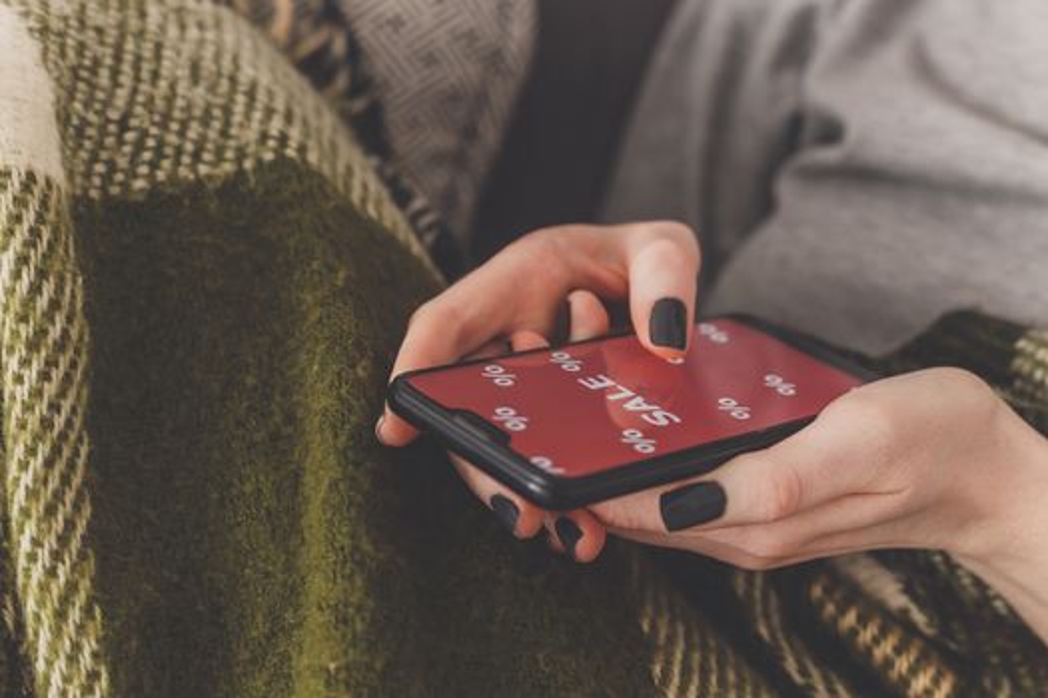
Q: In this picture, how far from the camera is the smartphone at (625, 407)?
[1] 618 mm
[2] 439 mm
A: 2
